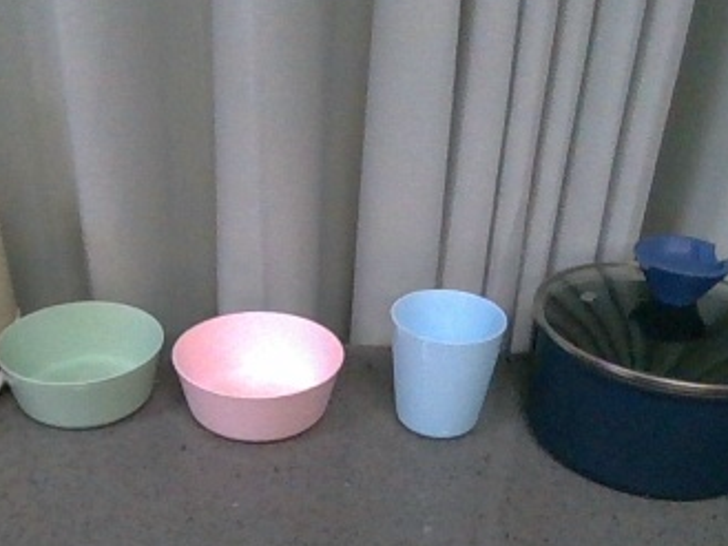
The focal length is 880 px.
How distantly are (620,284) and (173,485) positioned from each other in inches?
12.94

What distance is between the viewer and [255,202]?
64.8 cm

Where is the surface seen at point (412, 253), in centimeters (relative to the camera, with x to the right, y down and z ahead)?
(3.5, -1.4, 67.1)

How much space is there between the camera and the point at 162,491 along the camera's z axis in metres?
0.525

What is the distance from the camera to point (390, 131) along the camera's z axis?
632mm

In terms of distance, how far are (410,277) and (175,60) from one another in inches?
9.21

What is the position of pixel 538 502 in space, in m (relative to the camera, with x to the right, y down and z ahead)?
(0.108, 0.143, 0.545)

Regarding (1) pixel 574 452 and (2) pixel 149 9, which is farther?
(2) pixel 149 9

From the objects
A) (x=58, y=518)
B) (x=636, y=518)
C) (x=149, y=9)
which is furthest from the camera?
(x=149, y=9)

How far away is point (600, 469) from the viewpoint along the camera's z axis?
55.9 cm

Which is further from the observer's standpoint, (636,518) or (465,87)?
(465,87)

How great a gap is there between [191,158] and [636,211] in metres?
0.329

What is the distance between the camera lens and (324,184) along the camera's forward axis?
26.67 inches

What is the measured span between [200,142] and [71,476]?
27.3 centimetres

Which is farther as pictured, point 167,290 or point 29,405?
point 167,290

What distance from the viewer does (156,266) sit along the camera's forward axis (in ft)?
2.281

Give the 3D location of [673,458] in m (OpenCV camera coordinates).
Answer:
(0.184, 0.112, 0.537)

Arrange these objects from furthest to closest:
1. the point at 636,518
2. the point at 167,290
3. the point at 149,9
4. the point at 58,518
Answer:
the point at 167,290 > the point at 149,9 > the point at 636,518 > the point at 58,518

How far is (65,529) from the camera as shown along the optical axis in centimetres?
48.7

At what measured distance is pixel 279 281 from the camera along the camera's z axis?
2.244 feet

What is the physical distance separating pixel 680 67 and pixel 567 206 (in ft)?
0.381

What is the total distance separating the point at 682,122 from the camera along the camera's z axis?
0.661 metres

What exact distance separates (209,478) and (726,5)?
461 millimetres
